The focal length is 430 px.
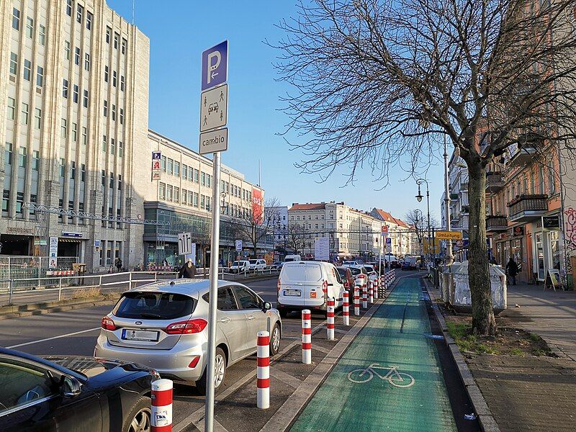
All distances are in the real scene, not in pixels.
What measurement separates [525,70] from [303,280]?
8152 mm

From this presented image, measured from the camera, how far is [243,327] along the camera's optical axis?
6910 millimetres

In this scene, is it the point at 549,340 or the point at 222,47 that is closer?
the point at 222,47

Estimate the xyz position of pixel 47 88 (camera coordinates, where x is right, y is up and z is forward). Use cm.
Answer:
(-2358, 1255, 4266)

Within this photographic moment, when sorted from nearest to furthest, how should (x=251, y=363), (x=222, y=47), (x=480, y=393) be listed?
(x=222, y=47)
(x=480, y=393)
(x=251, y=363)

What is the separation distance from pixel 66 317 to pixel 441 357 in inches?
447

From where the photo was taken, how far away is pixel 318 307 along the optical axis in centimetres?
1349

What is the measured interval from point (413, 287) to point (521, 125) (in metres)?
22.6

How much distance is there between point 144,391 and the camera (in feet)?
13.2

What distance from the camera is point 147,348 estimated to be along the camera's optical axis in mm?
5594

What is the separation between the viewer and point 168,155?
61500 millimetres

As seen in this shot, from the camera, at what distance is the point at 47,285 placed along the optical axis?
18.9 m

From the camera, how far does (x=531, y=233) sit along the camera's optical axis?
2983cm

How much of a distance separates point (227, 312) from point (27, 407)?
3.86 metres

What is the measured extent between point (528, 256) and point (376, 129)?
25662 mm

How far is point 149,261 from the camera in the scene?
5703 cm

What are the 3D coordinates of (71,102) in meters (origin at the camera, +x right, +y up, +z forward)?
(-22.77, 11.93, 45.72)

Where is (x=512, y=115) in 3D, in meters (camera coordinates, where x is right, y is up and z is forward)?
(4.78, 2.14, 9.26)

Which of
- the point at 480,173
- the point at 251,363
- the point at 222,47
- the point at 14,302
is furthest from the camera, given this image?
the point at 14,302

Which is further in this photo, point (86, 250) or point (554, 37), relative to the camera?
point (86, 250)

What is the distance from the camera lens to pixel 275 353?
27.8 feet

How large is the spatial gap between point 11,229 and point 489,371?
42.0 meters

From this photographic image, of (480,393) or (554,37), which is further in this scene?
(554,37)
